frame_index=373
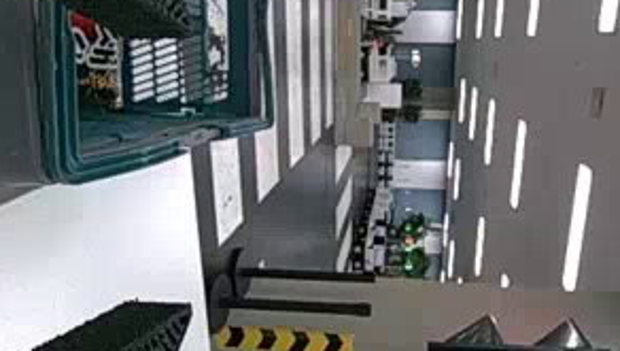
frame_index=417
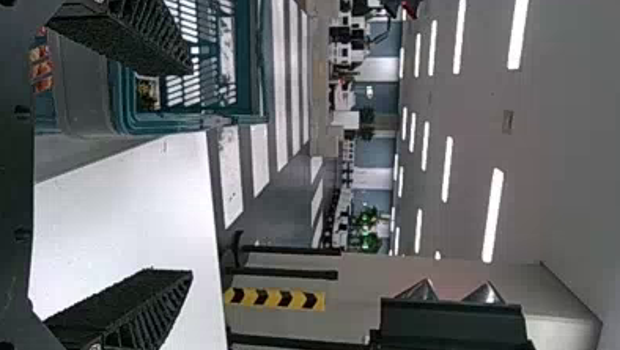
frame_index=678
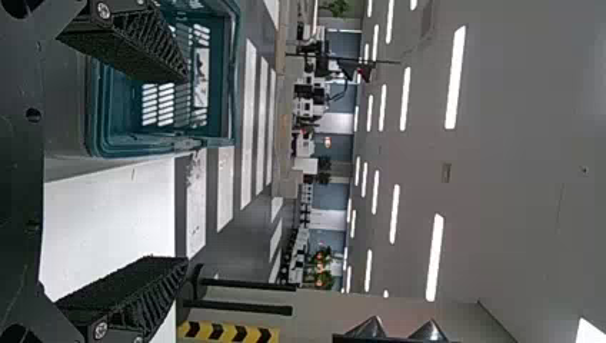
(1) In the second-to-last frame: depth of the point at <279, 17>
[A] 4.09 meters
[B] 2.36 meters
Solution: [A] 4.09 meters
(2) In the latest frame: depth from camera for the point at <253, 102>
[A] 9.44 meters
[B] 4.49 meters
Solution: [B] 4.49 meters
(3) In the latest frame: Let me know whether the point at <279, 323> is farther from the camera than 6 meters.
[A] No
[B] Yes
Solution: [A] No
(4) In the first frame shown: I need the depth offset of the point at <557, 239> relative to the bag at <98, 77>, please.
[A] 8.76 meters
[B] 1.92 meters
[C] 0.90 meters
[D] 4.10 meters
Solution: [D] 4.10 meters
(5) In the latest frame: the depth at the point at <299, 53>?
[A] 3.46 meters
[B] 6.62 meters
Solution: [B] 6.62 meters
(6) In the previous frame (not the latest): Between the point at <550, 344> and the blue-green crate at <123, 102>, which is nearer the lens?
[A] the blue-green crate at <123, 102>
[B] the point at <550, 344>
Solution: [A] the blue-green crate at <123, 102>
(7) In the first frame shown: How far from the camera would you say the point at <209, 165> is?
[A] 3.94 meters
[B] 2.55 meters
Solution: [B] 2.55 meters
